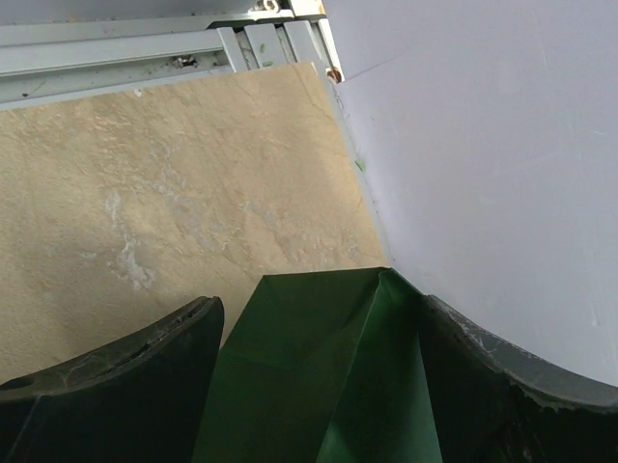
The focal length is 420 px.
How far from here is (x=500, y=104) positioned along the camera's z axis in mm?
204

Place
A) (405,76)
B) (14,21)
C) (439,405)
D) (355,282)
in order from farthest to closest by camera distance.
1. (405,76)
2. (14,21)
3. (355,282)
4. (439,405)

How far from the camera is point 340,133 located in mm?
246

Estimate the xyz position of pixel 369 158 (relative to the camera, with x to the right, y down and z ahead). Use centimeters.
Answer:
(3.9, -4.7, 26.8)

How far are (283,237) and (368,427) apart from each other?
112 millimetres

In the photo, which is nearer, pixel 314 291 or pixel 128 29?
pixel 314 291

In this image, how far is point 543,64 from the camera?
0.185m

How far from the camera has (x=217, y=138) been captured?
0.629 feet

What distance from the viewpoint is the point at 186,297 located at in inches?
6.88

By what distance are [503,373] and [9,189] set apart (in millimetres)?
155

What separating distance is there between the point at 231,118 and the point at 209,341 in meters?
0.109

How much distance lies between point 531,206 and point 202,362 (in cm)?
17.9

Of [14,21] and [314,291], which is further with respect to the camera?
[14,21]

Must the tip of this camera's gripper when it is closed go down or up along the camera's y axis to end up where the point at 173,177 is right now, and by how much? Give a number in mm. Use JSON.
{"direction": "up", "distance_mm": 48}

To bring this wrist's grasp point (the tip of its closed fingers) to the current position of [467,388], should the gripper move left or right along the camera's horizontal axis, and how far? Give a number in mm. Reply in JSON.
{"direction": "right", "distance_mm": 32}

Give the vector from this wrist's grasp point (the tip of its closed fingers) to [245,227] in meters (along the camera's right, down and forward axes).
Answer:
(-0.033, -0.027, 0.048)

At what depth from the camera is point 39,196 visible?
0.146 m

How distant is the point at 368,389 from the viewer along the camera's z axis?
119mm

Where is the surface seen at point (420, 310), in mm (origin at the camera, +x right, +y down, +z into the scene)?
(39, 27, 142)

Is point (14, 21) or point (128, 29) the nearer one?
point (14, 21)

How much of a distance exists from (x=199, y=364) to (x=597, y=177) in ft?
0.622

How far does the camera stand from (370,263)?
0.248 m

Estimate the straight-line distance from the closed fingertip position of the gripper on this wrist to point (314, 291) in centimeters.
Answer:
0.7

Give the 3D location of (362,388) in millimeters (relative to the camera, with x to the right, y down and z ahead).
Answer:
(15, 45, 118)

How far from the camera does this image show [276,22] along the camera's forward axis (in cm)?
24.6

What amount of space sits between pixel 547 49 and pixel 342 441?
18.6cm

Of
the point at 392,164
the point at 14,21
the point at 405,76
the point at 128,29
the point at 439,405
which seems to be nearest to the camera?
the point at 439,405
